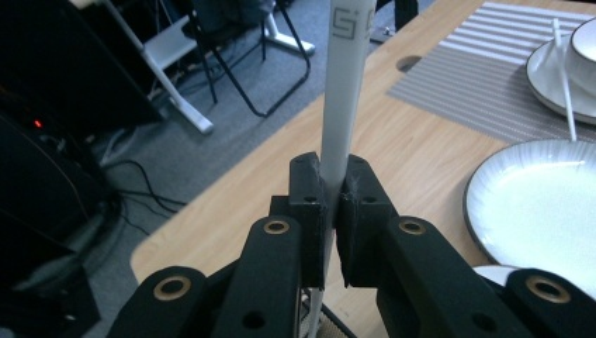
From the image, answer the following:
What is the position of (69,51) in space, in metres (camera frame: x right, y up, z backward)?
(-0.960, 0.497, -1.271)

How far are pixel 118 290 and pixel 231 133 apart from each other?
836 mm

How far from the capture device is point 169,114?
1832mm

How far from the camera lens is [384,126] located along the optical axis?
0.464m

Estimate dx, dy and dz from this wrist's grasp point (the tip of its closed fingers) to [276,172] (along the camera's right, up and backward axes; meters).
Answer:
(-0.043, 0.003, -0.357)

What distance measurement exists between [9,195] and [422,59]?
57.06 inches

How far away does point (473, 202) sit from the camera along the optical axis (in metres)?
0.320

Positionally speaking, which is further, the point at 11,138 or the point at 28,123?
the point at 28,123

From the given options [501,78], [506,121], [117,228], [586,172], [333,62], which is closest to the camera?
[333,62]

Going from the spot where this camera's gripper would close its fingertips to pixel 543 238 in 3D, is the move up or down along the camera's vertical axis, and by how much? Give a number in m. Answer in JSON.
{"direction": "down", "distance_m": 0.061}

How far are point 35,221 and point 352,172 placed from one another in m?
1.584

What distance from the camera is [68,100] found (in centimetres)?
151.1

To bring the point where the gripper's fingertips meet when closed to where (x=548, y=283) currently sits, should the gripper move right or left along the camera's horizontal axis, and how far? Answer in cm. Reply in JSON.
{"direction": "right", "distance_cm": 3.8}

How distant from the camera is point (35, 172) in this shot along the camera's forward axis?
3.776 ft

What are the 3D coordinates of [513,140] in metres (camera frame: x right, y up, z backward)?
(0.274, 0.038, -0.385)

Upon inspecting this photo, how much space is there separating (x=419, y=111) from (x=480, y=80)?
0.105 meters

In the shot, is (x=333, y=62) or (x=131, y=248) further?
(x=131, y=248)

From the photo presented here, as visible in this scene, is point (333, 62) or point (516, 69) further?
point (516, 69)

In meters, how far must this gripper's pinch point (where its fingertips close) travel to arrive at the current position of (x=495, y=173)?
0.307

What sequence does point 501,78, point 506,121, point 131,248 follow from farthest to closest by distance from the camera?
point 131,248 → point 501,78 → point 506,121

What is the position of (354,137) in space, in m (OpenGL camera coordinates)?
(0.087, 0.050, -0.468)

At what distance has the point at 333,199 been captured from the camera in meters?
0.094

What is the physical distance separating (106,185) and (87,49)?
2.032 ft

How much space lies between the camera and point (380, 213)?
0.257 ft

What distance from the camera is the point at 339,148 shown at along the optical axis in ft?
0.268

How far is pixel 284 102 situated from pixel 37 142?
3.404 feet

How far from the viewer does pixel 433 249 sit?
65mm
